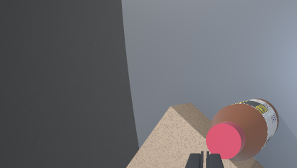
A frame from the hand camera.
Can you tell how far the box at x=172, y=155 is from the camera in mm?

about 327 mm

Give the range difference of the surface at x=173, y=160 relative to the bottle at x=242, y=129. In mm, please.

about 99 mm

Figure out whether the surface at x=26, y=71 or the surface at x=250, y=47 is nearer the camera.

the surface at x=250, y=47

